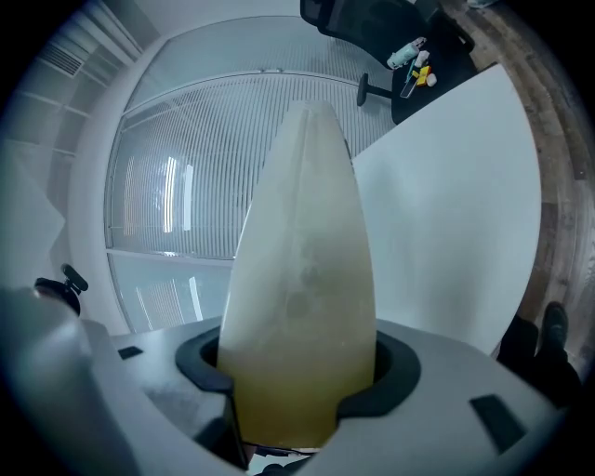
Prompt: Could you check which is nearer to the camera, the surface at (x=364, y=198) or the surface at (x=257, y=157)?
Response: the surface at (x=364, y=198)

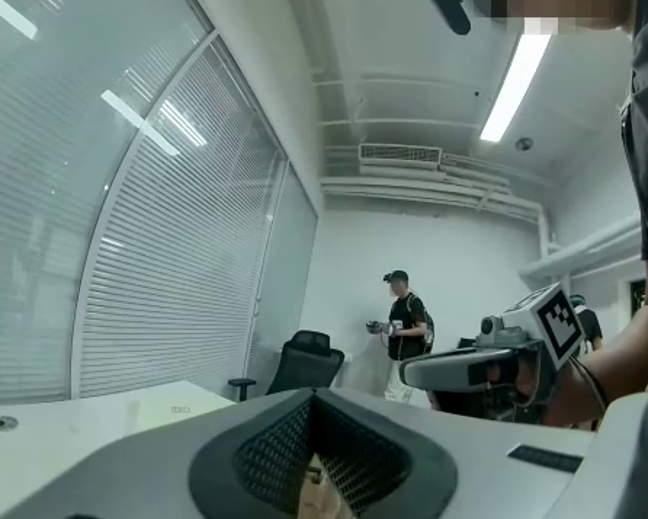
Prompt: Could you check which is nearer to the camera, the surface at (x=451, y=365) or the surface at (x=372, y=313)?
Response: the surface at (x=451, y=365)

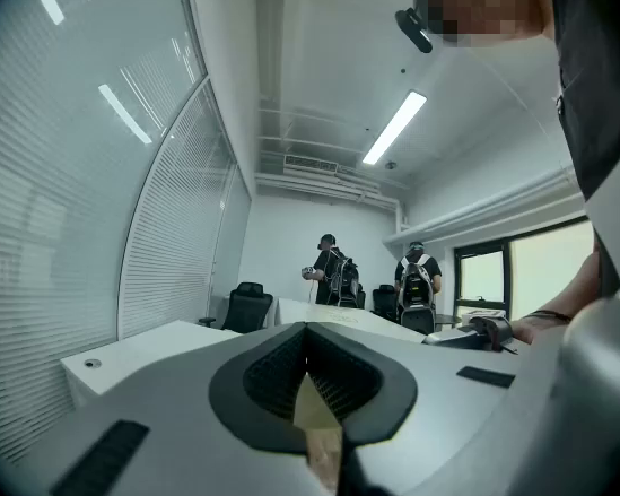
Prompt: Could you check which is nearer to the camera, the surface at (x=443, y=128) or the surface at (x=351, y=182)?
Response: the surface at (x=443, y=128)

